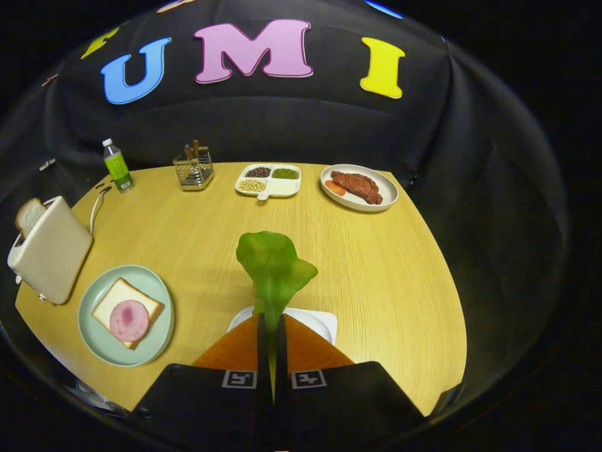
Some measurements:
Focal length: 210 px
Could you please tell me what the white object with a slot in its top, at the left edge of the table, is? A toaster
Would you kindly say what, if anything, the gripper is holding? A green lettuce leaf
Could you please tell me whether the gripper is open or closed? Closed
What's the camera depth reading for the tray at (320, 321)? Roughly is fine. 242 mm
